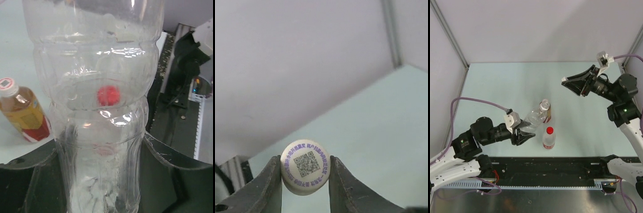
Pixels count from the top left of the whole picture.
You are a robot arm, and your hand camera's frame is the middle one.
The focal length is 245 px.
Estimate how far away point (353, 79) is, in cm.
94.5
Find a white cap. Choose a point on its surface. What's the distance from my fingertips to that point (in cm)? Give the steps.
Where the fingertips would meet: pixel (306, 161), depth ~ 14.9 cm
White cap: pixel (305, 167), depth ~ 13.2 cm
Ahead = object depth - fingertip depth = 13.2 - 14.9 = -1.7 cm
Right of the fingertips ~ -0.1 cm
Down from the fingertips ~ 0.1 cm
Total distance = sqrt(ahead**2 + right**2 + down**2) = sqrt((-1.7)**2 + (-0.1)**2 + 0.1**2) = 1.7 cm
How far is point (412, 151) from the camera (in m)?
0.640
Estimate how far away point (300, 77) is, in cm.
86.3
